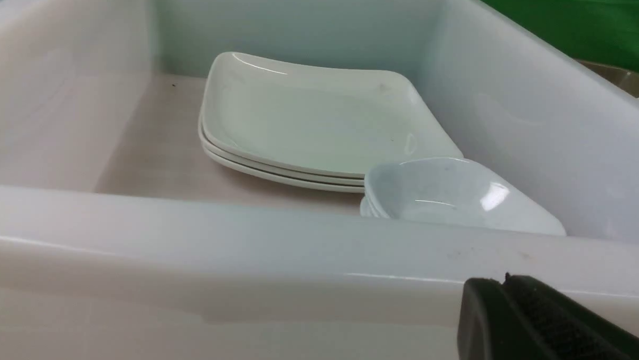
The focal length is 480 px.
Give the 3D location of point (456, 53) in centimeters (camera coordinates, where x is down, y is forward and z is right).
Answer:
(-13.9, 52.7, 15.0)

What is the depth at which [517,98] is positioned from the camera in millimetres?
400

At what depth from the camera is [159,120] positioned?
476mm

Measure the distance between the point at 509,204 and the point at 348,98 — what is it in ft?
0.87

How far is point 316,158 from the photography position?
17.23 inches

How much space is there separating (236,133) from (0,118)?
21.2 cm

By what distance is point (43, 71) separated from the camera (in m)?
0.30

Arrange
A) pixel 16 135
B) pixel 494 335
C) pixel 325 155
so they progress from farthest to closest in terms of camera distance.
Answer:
pixel 325 155 > pixel 16 135 > pixel 494 335

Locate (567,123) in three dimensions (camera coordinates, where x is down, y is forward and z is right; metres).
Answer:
(-0.040, 0.336, 0.174)

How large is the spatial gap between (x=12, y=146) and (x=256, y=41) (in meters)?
0.35

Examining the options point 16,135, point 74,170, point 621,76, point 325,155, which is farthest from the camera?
point 621,76

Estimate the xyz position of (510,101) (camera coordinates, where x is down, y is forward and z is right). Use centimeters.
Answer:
(-6.7, 41.0, 16.4)

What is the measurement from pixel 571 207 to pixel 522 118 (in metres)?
0.10

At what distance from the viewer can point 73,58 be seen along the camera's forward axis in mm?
346

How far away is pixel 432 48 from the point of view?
58.7 centimetres

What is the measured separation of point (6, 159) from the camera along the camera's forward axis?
0.26 m

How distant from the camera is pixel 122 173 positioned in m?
0.39

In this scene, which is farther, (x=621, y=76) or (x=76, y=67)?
(x=621, y=76)

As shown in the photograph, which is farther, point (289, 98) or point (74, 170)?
point (289, 98)

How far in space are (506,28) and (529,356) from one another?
41.4 cm

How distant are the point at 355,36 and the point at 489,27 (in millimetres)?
168

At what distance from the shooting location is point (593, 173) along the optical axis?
11.97 inches
